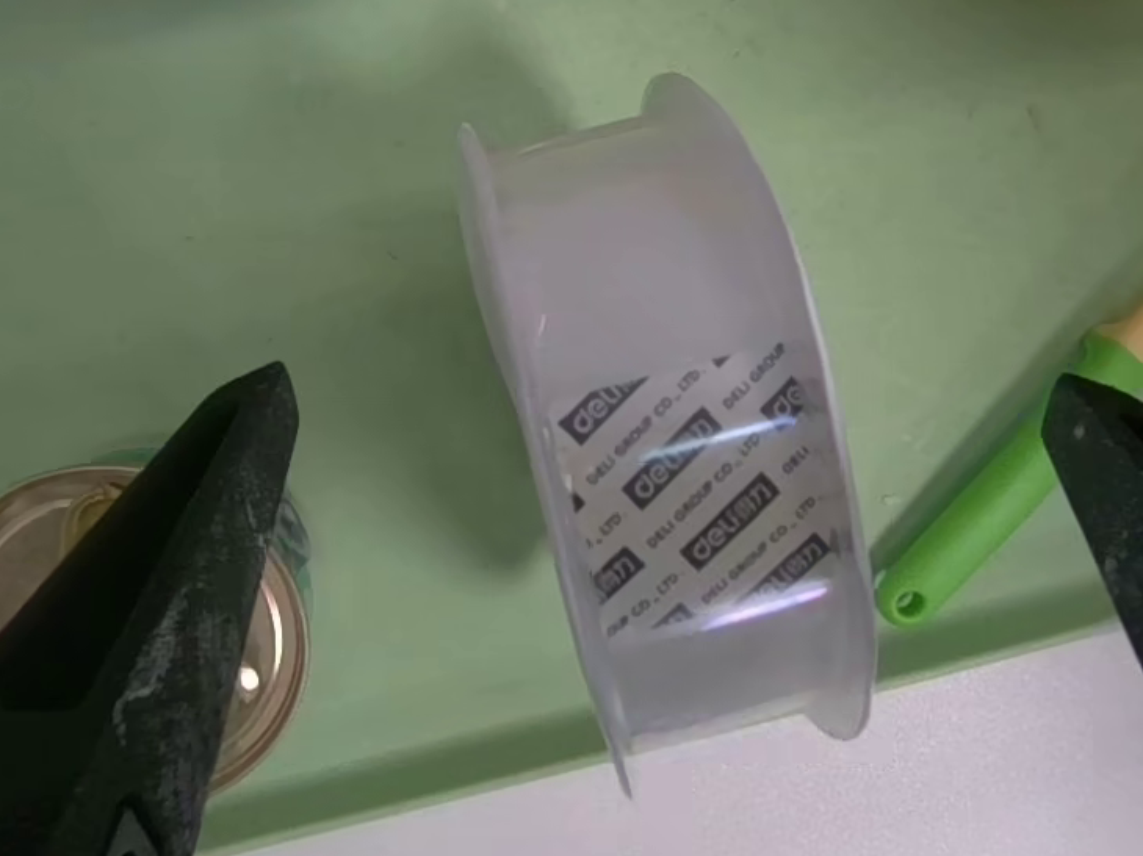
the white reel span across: 1.4in.
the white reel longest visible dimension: 3.2in.
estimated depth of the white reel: 4.6in.
